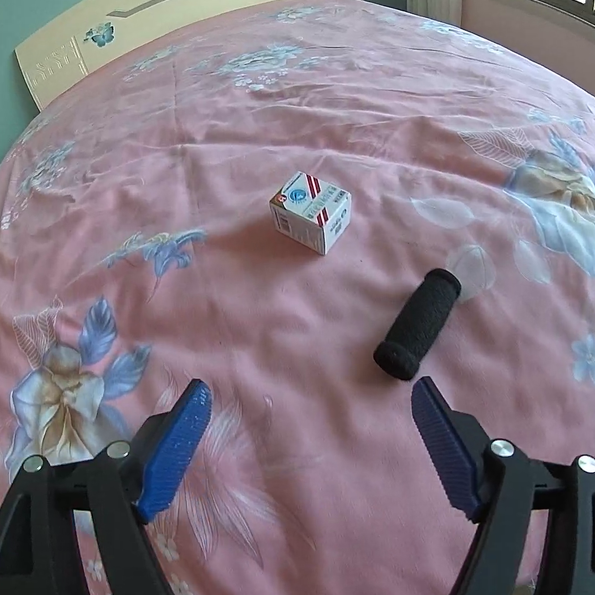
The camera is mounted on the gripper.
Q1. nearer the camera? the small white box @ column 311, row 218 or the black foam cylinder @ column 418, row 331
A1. black foam cylinder

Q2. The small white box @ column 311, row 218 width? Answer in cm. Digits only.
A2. 6.7

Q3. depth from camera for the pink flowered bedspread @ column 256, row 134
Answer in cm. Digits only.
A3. 40.9

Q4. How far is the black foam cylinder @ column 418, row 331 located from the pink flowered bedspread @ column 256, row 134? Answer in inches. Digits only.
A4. 14.0

